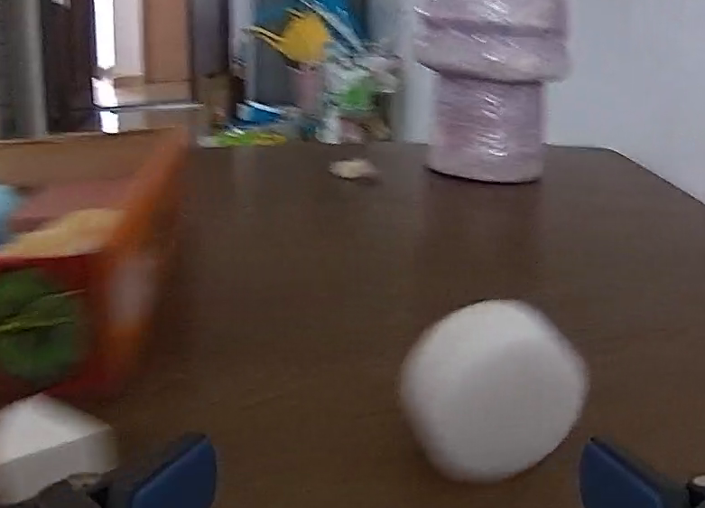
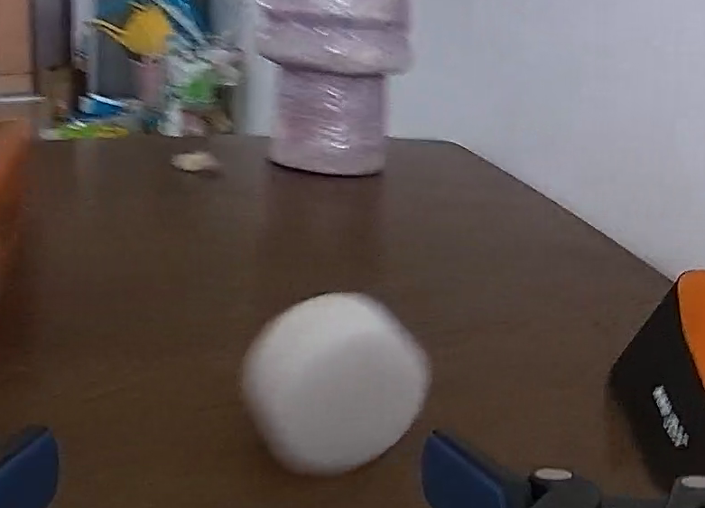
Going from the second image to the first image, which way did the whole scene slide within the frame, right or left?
right
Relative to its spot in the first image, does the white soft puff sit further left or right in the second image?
left
